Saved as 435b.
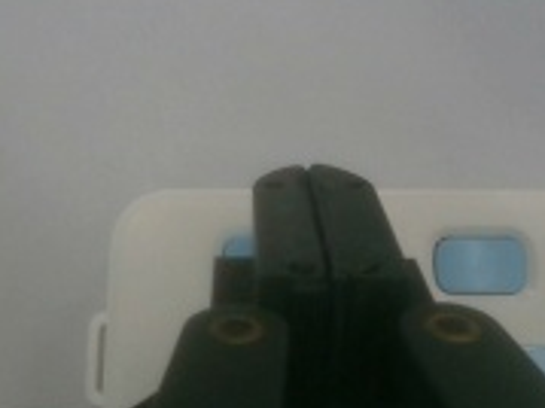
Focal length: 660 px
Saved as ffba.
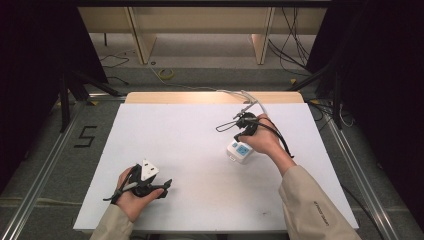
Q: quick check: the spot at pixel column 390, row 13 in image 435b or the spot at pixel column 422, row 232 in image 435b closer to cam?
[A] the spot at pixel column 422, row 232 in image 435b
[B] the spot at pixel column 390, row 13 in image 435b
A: A
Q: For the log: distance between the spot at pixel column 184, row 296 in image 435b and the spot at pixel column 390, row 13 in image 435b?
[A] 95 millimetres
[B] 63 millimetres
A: A
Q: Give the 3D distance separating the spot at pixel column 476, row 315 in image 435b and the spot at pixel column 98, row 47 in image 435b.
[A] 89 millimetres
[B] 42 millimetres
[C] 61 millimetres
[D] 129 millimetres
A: D
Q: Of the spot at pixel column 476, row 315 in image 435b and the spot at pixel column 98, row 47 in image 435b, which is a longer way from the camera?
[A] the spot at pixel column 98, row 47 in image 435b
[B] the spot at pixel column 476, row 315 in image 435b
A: A
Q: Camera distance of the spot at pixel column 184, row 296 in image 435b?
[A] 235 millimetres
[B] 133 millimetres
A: B
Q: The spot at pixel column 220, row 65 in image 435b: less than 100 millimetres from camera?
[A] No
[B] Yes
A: A
